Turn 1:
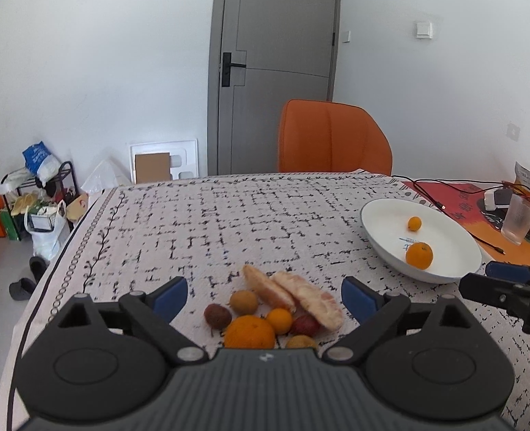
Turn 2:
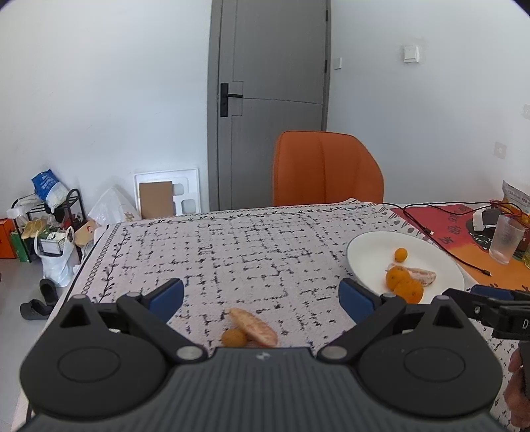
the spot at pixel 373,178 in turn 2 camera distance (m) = 0.873
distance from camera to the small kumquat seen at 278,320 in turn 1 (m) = 0.209
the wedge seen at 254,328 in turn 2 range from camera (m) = 0.236
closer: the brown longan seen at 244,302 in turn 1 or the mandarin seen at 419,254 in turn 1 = brown longan
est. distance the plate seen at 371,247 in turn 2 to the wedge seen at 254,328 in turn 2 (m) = 0.255
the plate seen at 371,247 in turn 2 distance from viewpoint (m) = 0.390
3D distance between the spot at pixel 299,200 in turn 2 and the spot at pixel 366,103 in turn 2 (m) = 0.925
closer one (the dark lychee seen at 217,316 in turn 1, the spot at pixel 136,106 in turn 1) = dark lychee seen at 217,316 in turn 1
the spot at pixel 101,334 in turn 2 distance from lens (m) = 0.058
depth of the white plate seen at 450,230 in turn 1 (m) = 0.346
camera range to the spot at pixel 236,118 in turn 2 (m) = 1.566
